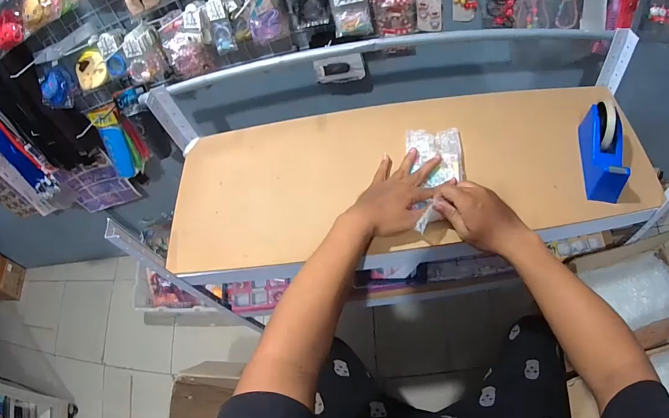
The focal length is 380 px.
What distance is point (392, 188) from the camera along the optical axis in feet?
1.791

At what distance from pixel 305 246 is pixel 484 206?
0.895ft

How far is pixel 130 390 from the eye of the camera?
50.05 inches

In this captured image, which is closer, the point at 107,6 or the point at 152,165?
the point at 107,6

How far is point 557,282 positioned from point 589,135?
0.291 meters

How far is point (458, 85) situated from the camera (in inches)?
32.43

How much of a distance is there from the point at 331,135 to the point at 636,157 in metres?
0.570

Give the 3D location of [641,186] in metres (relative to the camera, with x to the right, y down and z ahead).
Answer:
(0.524, -0.038, 0.488)

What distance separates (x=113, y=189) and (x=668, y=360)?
1720 mm

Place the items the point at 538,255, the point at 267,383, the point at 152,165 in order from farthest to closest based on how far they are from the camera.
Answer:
1. the point at 152,165
2. the point at 538,255
3. the point at 267,383

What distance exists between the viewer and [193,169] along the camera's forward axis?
2.317 ft

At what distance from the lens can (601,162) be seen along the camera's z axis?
19.15 inches

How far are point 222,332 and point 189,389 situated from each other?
0.530 m

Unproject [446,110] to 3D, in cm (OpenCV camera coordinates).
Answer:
(20.0, -17.9, 64.7)

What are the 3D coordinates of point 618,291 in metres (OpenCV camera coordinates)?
(0.593, 0.179, 0.617)

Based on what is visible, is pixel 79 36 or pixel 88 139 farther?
pixel 88 139

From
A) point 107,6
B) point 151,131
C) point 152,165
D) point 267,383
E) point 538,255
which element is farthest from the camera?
point 152,165

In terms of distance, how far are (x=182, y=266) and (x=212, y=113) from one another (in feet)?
1.567

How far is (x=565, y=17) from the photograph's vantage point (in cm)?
62.3

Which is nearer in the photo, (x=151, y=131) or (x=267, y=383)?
(x=267, y=383)

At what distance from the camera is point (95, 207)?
1161mm

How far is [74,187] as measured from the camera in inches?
41.92

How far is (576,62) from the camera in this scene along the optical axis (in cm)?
70.1
